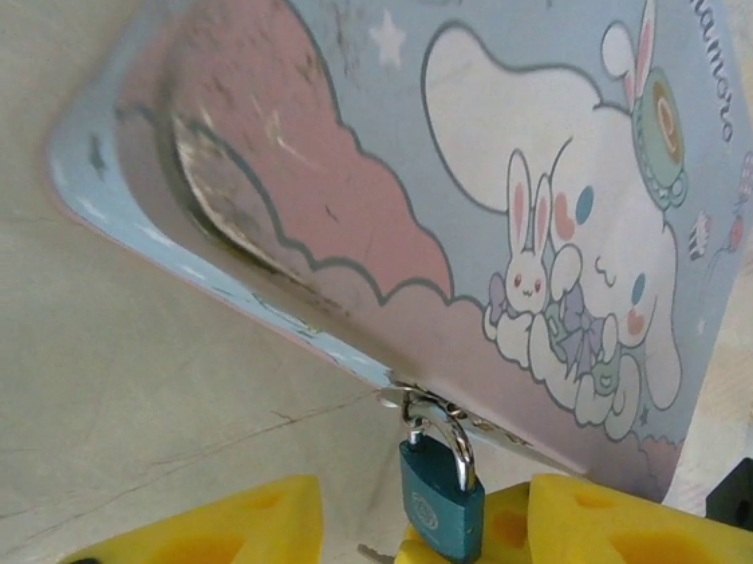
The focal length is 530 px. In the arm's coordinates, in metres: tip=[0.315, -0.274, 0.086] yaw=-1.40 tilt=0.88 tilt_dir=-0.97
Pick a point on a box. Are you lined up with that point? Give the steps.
Box: pixel (402, 154)
Going straight down, the gripper lands at: (237, 418)
Offset right in the picture: about -0.014 m (as if seen from straight overhead; perspective puts the point's pixel right of the landing spot)
Offset up in the picture: about 0.057 m
Picture right, in the arm's axes = (cos(yaw), sin(yaw)) = (cos(-1.40), sin(-1.40)) = (0.170, -0.985)
Picture up, in the arm's axes = (-sin(yaw), cos(yaw)) = (0.985, 0.170)
Move = offset right * picture right + offset up * picture up = -0.014 * (0.170, -0.985) + 0.057 * (0.985, 0.170) = (0.054, 0.023) m
Goal = tip + move = (0.315, -0.274) + (0.054, 0.023) = (0.369, -0.251) m
Distance to move = sqrt(0.054^2 + 0.023^2) = 0.059 m
Lined up (within 0.02 m)? 0.059 >= 0.02, so no
